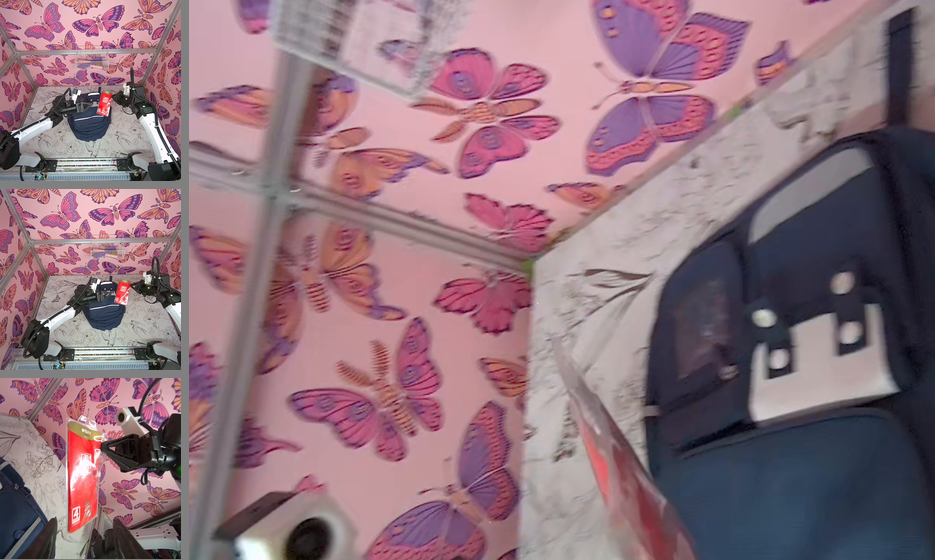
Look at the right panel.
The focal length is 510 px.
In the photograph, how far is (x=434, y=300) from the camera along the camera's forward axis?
0.934 meters

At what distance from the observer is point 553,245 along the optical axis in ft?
3.107

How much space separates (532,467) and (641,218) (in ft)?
1.315

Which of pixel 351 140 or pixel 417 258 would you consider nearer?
pixel 351 140

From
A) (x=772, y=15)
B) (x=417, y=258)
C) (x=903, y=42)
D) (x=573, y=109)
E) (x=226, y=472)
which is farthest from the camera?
(x=417, y=258)

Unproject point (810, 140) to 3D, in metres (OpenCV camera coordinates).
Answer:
(0.243, -0.127, 0.472)

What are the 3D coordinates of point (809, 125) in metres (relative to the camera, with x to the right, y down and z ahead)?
(0.243, -0.142, 0.479)

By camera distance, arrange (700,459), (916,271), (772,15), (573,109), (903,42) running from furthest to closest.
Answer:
(573,109) → (772,15) → (903,42) → (700,459) → (916,271)

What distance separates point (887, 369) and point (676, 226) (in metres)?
0.383

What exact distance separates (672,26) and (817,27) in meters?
0.145

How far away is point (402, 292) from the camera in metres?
0.914

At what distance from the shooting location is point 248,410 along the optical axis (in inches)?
30.15

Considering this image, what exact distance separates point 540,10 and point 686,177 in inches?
9.09

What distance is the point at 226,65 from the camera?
67.3 cm

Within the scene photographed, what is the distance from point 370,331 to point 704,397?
605 mm

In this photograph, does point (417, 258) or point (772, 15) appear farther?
point (417, 258)

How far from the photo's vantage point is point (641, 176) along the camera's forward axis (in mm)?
753

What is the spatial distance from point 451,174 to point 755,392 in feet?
1.945

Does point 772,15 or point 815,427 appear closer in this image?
point 815,427

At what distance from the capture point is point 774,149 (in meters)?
0.512

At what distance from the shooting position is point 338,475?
0.786 m

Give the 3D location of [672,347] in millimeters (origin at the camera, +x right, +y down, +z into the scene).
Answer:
(113, 64, 499)

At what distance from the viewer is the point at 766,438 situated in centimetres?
32.4
